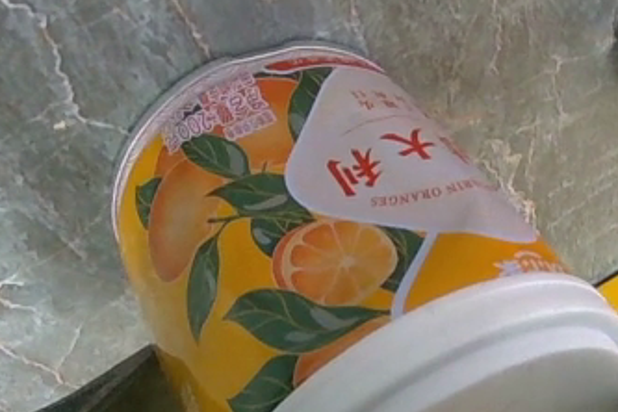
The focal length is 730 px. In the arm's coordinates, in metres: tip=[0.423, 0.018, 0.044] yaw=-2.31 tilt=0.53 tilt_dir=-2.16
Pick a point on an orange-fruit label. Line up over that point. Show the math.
Orange-fruit label: at (325, 271)
Where the gripper would land: (380, 344)
Error right in the image ≈ -0.020 m
Error up in the image ≈ 0.053 m
Image right, in the arm's axes = (cos(yaw), sin(yaw)) = (cos(-2.31), sin(-2.31)) = (-0.674, -0.739)
Image up, in the arm's axes = (-sin(yaw), cos(yaw)) = (0.739, -0.674)
Move = error right × image right + error up × image up = -0.020 × (-0.674, -0.739) + 0.053 × (0.739, -0.674) = (0.053, -0.021) m
Target = tip + move = (0.423, 0.018) + (0.053, -0.021) = (0.476, -0.003) m
Distance to move = √(0.053² + (-0.021)²) = 0.057 m
Lined up before the move (within 0.02 m)? 0.057 ≥ 0.02, so no
